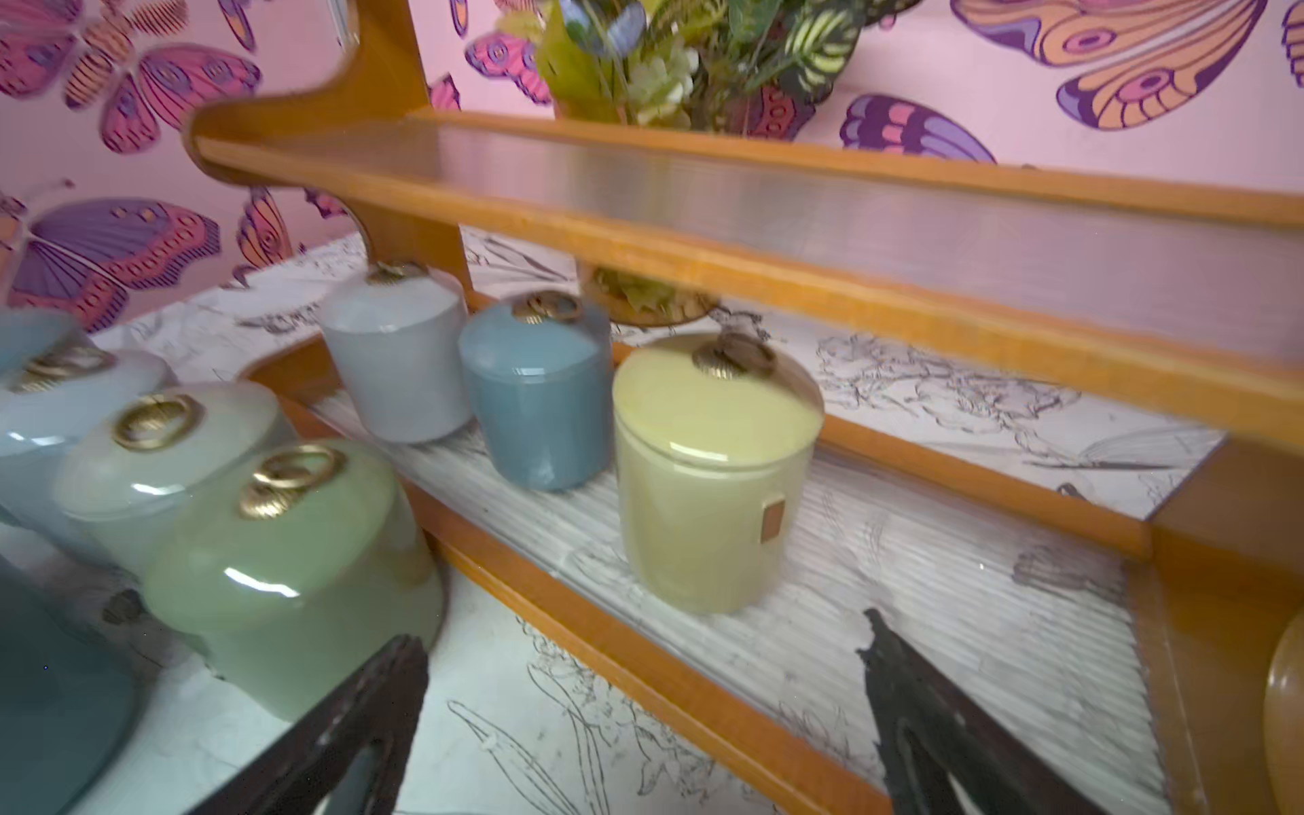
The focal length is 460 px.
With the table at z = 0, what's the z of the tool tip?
I'd estimate 4.1 inches.
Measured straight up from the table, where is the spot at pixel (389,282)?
Its height is 4.0 inches.
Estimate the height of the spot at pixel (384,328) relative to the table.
Its height is 3.5 inches.
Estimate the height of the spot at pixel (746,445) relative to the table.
It's 3.8 inches up.
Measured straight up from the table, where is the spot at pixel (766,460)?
Its height is 3.7 inches.
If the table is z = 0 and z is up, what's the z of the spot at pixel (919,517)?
It's 0.0 inches up.
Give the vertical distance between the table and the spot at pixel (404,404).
It's 1.7 inches up.
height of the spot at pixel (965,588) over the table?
It's 0.0 inches up.
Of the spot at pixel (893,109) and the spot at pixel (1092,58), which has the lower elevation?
The spot at pixel (893,109) is lower.
